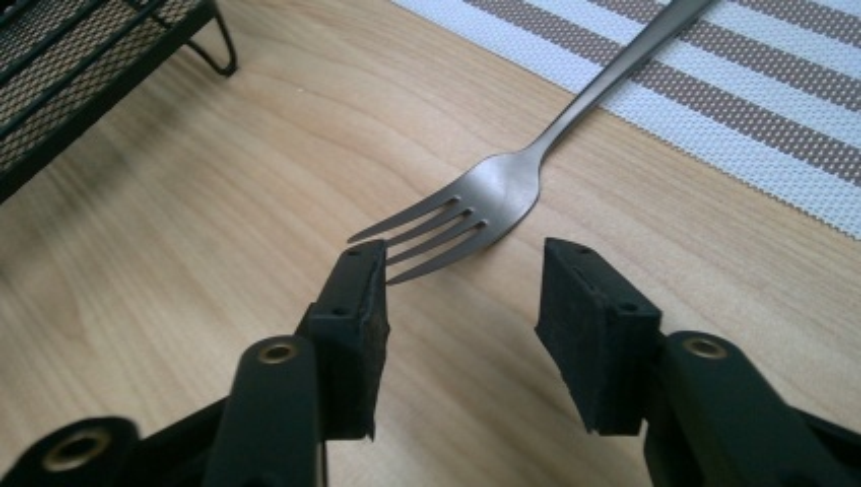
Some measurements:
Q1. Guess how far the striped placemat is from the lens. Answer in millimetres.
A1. 134 mm.

